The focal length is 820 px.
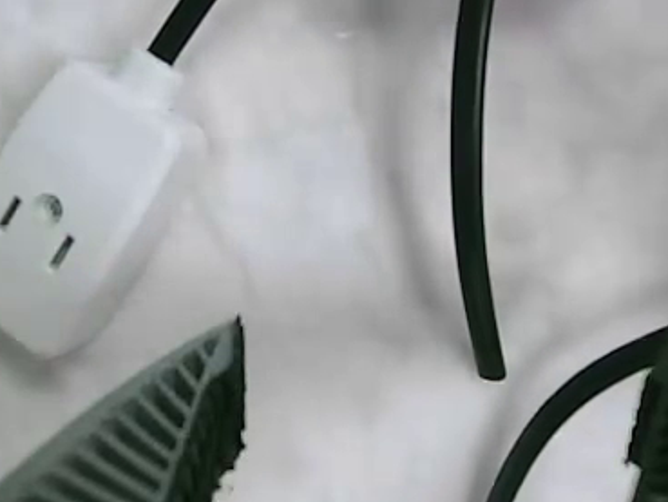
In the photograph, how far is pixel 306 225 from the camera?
0.139 metres

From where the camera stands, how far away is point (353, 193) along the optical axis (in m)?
0.137

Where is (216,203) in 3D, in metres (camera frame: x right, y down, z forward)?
(-0.020, -0.008, 0.139)

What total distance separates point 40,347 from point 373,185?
5.9cm

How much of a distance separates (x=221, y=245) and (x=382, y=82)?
0.039 m

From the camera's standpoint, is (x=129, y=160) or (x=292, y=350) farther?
(x=292, y=350)

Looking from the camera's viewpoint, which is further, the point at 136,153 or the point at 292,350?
the point at 292,350

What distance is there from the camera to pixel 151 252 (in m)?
0.138

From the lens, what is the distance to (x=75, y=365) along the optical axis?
14.6 cm

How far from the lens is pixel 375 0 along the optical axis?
5.19 inches

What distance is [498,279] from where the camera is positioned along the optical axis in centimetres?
13.7

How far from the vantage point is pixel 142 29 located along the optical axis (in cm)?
13.6

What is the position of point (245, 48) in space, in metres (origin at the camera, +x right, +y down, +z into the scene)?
(-0.015, -0.034, 0.135)

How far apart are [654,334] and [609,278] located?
11 millimetres

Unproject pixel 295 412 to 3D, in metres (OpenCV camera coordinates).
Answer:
(-0.007, 0.028, 0.144)

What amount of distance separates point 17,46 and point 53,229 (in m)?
0.037

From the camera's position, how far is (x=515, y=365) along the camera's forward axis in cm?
13.9

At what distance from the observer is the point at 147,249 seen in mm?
135

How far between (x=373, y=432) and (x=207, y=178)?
51 mm

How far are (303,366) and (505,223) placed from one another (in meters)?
0.042
